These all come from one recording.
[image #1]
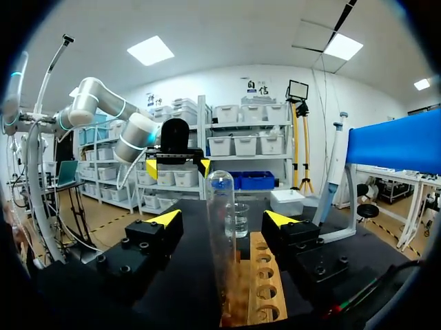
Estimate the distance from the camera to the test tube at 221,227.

Approx. 0.09 m.

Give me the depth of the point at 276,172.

Approx. 2.24 m.

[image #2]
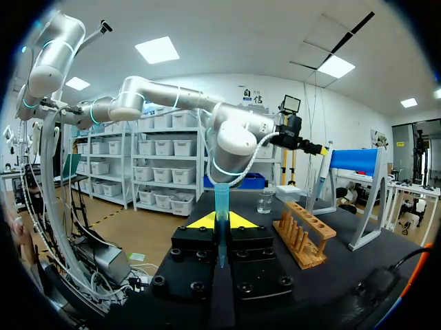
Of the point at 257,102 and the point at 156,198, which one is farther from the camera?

The point at 257,102.

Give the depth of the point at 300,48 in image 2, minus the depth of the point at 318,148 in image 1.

-0.62 m.

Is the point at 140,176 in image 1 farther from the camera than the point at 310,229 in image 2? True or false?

True.

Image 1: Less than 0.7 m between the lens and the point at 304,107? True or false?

False.

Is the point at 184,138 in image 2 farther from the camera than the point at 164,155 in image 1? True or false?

True.

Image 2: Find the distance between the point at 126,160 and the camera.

Approx. 2.51 m.

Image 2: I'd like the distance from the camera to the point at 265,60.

Approx. 1.97 m.

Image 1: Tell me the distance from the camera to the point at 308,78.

Approx. 2.06 m.

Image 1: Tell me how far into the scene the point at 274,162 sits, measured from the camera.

Approx. 2.24 m.

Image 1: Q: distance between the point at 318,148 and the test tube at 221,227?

Approx. 2.57 m.

